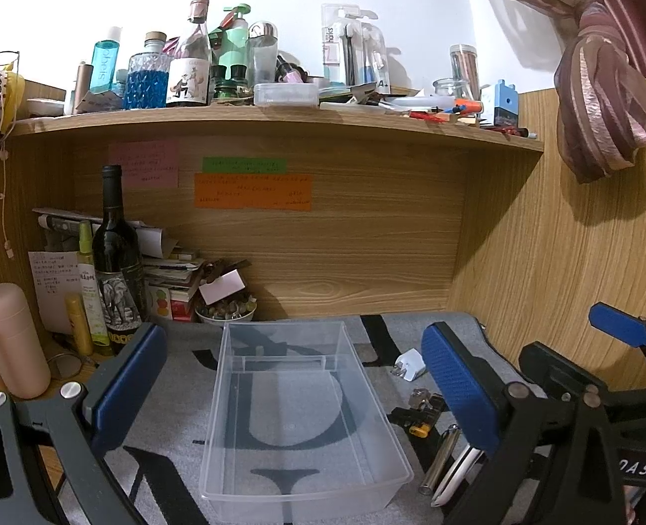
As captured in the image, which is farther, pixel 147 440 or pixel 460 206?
pixel 460 206

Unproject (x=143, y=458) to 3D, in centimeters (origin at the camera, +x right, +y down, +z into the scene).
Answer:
(-17.9, 21.0, 22.9)

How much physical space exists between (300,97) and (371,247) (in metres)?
0.362

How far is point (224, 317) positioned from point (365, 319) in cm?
25.6

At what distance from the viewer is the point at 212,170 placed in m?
0.486

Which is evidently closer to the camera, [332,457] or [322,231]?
[332,457]

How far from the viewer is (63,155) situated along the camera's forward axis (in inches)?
14.85

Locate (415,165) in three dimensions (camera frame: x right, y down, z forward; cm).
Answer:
(18.0, -18.1, 54.5)

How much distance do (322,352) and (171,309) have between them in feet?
0.794

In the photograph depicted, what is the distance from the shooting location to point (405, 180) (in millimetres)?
552

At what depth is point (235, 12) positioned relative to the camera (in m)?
0.344

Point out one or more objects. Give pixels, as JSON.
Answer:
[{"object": "clear plastic bin", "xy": [302, 418]}]

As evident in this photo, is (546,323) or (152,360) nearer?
(152,360)

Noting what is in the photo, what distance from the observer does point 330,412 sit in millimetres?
347

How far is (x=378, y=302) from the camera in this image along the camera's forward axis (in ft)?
2.036

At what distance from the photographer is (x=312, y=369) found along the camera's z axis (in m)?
0.425

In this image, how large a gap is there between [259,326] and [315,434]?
162mm

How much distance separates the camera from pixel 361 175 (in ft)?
1.755
